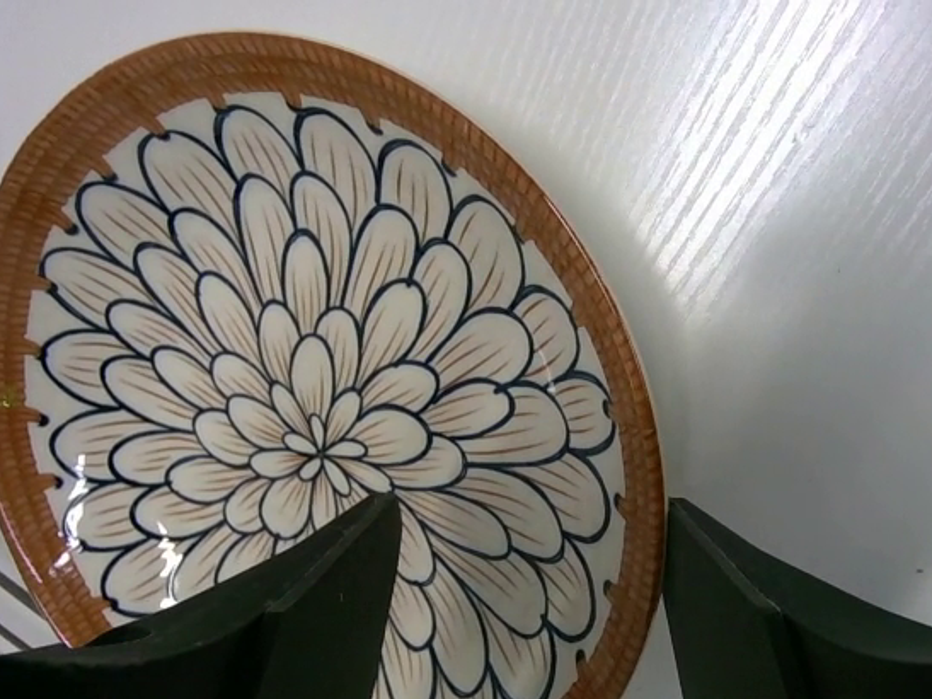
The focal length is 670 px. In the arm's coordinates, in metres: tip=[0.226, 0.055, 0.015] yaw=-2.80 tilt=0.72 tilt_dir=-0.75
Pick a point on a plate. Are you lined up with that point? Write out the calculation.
Plate: at (276, 297)
Where the gripper would land if it went straight down: (566, 473)
Error right in the image ~ -0.088 m
Error up in the image ~ 0.044 m
Image right, in the arm's axes = (cos(yaw), sin(yaw)) = (cos(-2.80), sin(-2.80)) = (-0.942, -0.335)
Image up, in the arm's axes = (-sin(yaw), cos(yaw)) = (0.335, -0.942)
Move = error right * image right + error up * image up = -0.088 * (-0.942, -0.335) + 0.044 * (0.335, -0.942) = (0.098, -0.012) m
New position = tip + move = (0.226, 0.055) + (0.098, -0.012) = (0.324, 0.043) m
Length of the move = sqrt(0.098**2 + (-0.012)**2) = 0.099 m
Lined up (within 0.02 m)? 0.099 >= 0.02, so no
